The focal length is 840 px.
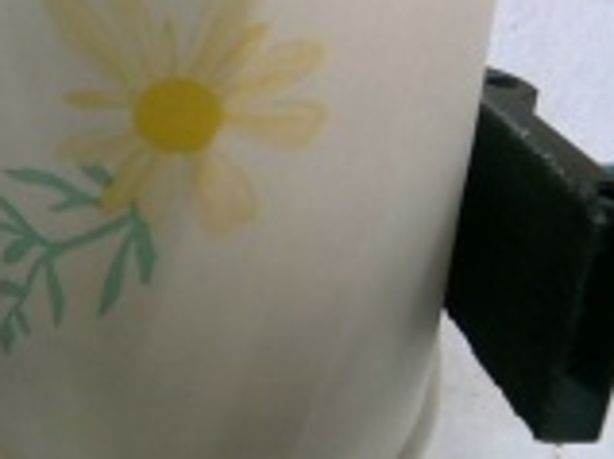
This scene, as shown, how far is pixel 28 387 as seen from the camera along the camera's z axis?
8.5cm

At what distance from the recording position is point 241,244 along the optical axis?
0.253ft

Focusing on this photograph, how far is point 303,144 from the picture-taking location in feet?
0.244

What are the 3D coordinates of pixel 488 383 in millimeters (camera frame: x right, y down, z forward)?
(38, 33, 200)

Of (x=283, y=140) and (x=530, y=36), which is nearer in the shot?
(x=283, y=140)

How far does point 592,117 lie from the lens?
0.226 metres

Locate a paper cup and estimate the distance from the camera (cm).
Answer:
[179, 90], 6.9 cm

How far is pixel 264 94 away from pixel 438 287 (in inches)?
1.43

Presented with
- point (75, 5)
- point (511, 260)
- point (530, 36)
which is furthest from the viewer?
point (530, 36)

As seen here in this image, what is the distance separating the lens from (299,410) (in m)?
0.089

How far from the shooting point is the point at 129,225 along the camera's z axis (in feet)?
0.244

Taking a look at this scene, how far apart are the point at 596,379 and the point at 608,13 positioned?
0.166 metres

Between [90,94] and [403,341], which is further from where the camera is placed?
[403,341]

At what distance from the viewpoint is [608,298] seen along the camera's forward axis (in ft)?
0.284

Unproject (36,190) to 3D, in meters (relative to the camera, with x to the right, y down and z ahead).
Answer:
(-0.024, -0.003, 0.073)

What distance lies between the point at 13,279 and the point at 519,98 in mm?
63

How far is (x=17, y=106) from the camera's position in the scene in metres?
0.070
